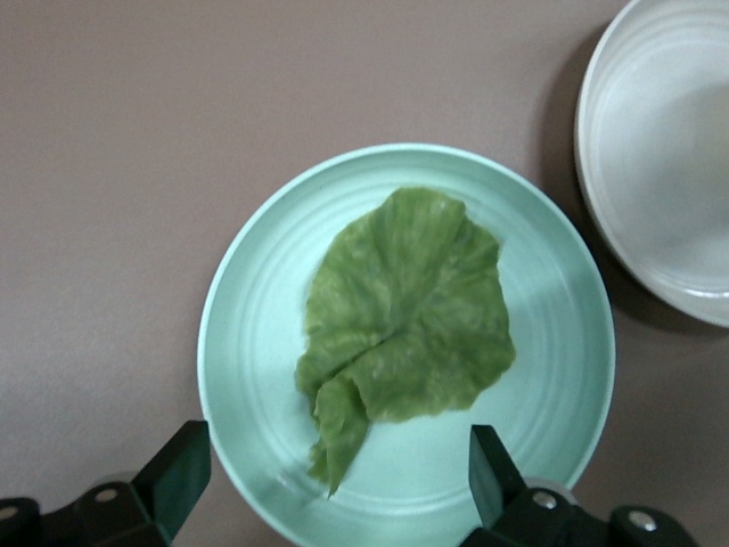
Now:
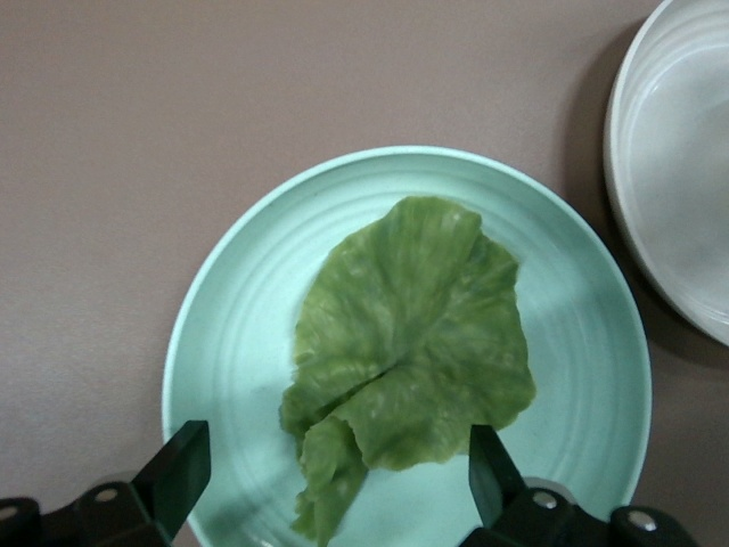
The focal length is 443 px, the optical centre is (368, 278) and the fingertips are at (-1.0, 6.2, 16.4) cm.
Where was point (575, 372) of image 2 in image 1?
[551, 338]
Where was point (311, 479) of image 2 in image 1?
[323, 429]
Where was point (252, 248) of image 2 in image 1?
[267, 236]
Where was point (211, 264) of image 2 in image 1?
[233, 251]
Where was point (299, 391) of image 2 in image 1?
[310, 358]
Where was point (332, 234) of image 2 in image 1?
[335, 221]
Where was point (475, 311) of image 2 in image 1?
[462, 286]
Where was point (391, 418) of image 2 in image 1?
[390, 378]
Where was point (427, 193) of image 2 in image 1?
[418, 183]
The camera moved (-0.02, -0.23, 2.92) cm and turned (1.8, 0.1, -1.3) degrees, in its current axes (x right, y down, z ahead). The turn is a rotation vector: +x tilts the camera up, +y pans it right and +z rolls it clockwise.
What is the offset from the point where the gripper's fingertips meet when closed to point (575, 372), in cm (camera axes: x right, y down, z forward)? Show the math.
Same point in image 1: (551, 338)
Lens distortion: small
Without the rotation = (551, 338) rotated by (-1.8, -0.1, 1.3) degrees = (549, 356)
Disparity in x = 549 - 575 = -26 px
Pixels from centre = 549 - 368 = 181 px
Depth = (focal length * move right - pixels from centre * move ahead) / disparity = (443 * (-0.02) - 181 * 2.92) / (-26) = (-8.86 - 528.52) / (-26) = -537.38 / (-26) = 20.7 cm
Right of the camera = (x - centre x) * depth / focal length = (575 - 368) * 20.7 / 443 = 9.7 cm
Down from the camera = (y - centre y) * depth / focal length = (372 - 278) * 20.7 / 443 = 4.4 cm
Offset = (right, down, depth) - fingertips = (9.7, 4.4, 20.7) - (-1.0, 6.2, 16.4) = (10.7, -1.8, 4.3) cm
Is that point where the fingertips would close? no
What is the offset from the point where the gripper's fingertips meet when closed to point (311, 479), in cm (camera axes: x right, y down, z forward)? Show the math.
Same point in image 1: (323, 429)
Lens distortion: small
Without the rotation = (323, 429) rotated by (-1.8, -0.1, 1.3) degrees = (318, 444)
Disparity in y = 444 - 479 = -35 px
Pixels from centre = 444 - 278 = 166 px
Depth = (focal length * move down - pixels from centre * move ahead) / disparity = (443 * (-0.23) - 166 * 2.92) / (-35) = (-101.89 - 484.72) / (-35) = -586.61 / (-35) = 16.8 cm
Right of the camera = (x - centre x) * depth / focal length = (311 - 368) * 16.8 / 443 = -2.2 cm
Down from the camera = (y - centre y) * depth / focal length = (479 - 278) * 16.8 / 443 = 7.6 cm
Offset = (right, down, depth) - fingertips = (-2.2, 7.6, 16.8) - (-1.0, 6.2, 16.4) = (-1.2, 1.4, 0.4) cm
Is that point where the fingertips would close? maybe
